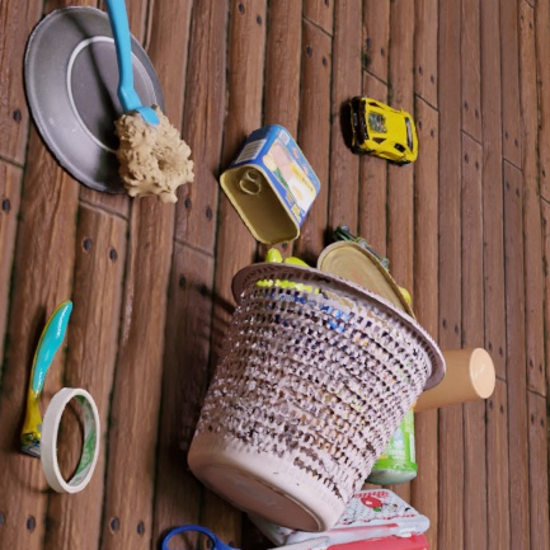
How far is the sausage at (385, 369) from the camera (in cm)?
121.9
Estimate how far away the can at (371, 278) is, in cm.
128.6
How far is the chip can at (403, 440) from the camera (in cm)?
131.6
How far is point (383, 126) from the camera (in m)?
1.441
